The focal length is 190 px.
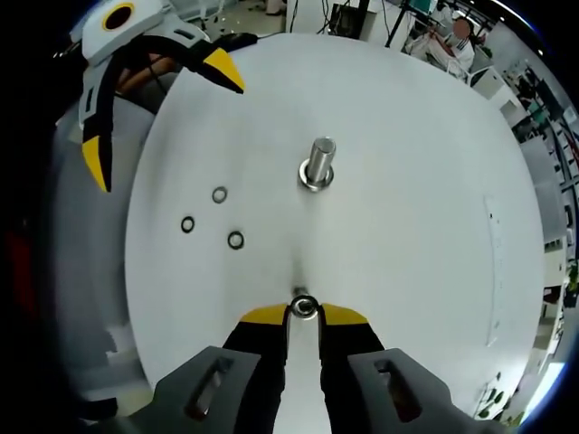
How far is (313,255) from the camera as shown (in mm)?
186

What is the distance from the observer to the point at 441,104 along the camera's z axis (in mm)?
268

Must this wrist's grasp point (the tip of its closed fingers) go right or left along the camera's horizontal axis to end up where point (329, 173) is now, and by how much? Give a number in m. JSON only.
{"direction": "right", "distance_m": 0.029}

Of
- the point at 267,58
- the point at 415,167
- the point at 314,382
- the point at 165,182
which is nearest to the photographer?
the point at 314,382

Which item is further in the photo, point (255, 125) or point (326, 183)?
point (255, 125)

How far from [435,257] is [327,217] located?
0.497 feet

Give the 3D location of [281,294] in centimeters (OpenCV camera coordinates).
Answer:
(-1.4, 7.1, 17.6)

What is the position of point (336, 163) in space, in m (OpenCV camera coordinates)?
(0.046, -0.067, 0.211)

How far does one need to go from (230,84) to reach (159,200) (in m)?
0.158

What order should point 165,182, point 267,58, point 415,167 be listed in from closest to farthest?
1. point 165,182
2. point 415,167
3. point 267,58

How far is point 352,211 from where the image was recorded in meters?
0.199

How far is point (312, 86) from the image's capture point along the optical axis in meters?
0.242

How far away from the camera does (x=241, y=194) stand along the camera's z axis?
0.644 ft

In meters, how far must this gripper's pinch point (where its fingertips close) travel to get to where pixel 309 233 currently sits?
0.082

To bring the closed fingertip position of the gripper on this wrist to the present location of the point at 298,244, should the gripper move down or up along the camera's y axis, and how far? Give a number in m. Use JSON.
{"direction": "up", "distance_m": 0.039}

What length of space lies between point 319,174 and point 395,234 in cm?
10.9

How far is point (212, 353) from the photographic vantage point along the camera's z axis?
2.06 inches

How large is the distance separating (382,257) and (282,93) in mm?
254

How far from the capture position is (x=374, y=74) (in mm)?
265

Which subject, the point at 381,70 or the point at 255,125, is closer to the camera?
the point at 255,125

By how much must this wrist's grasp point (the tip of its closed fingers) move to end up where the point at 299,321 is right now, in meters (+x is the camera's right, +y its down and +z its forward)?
(-0.001, 0.037, 0.045)

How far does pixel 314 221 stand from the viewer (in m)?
0.194

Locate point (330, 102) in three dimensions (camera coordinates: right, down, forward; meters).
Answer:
(0.049, -0.169, 0.234)

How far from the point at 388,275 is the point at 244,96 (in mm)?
302

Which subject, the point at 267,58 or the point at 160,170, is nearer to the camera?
the point at 160,170

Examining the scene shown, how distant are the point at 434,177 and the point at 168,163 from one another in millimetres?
364

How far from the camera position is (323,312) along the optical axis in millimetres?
97
